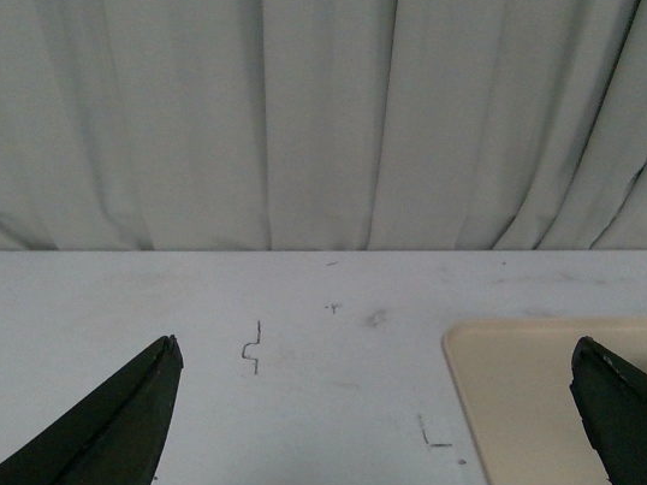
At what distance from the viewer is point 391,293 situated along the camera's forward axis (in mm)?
538

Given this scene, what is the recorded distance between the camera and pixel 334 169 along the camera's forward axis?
1.669 ft

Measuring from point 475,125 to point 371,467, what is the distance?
0.337m

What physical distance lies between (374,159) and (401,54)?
11.1 cm

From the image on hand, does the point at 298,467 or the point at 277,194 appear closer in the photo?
the point at 298,467

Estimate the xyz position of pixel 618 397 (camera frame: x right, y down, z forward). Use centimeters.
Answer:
(5.2, 2.7, 8.5)

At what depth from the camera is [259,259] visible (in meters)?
0.584

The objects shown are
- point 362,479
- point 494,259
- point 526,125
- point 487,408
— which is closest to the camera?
point 362,479

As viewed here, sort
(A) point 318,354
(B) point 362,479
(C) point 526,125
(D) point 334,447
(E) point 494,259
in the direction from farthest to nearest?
1. (E) point 494,259
2. (C) point 526,125
3. (A) point 318,354
4. (D) point 334,447
5. (B) point 362,479

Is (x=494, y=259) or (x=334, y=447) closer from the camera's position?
(x=334, y=447)

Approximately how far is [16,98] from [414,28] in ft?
1.234

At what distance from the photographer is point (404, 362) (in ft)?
1.466

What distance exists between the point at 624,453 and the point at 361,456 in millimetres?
305

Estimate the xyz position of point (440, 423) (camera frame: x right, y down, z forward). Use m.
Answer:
(0.095, 0.146, 0.389)

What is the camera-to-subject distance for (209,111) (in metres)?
0.466

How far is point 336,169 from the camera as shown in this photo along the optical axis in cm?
50.9

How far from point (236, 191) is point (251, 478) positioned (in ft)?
0.957

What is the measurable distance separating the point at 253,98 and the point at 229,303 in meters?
0.214

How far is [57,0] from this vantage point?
1.338 ft

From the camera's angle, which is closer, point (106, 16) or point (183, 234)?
point (106, 16)

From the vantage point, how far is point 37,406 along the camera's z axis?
0.395 metres

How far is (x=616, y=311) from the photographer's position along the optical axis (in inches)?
20.57

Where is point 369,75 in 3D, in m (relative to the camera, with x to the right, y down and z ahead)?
(0.043, -0.157, 0.449)
